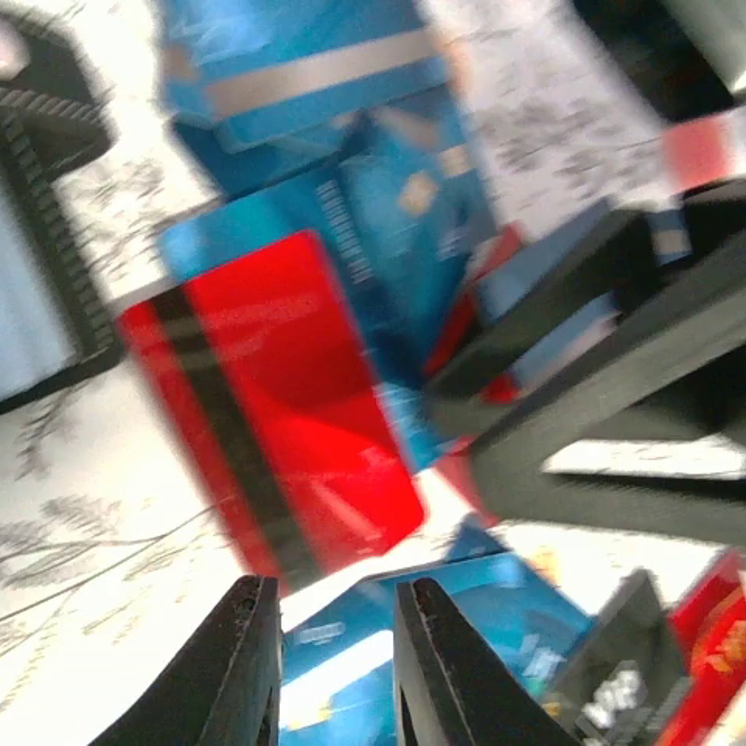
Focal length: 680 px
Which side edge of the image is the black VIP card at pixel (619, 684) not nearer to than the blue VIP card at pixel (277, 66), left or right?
left
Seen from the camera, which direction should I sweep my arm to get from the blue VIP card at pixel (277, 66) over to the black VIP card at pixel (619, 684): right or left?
right
